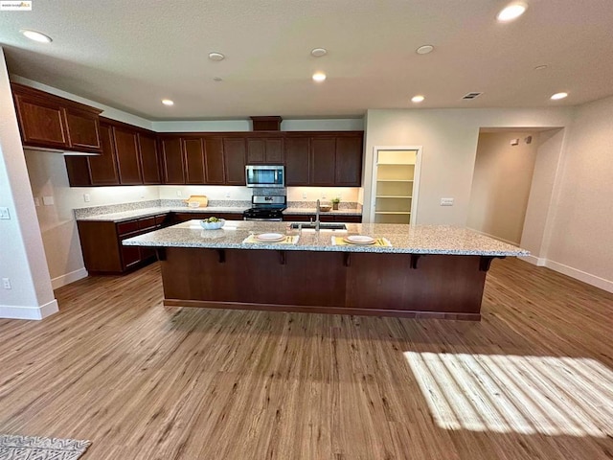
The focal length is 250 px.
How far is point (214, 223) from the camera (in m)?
2.828
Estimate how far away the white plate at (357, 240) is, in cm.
238.3
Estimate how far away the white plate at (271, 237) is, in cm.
245.8
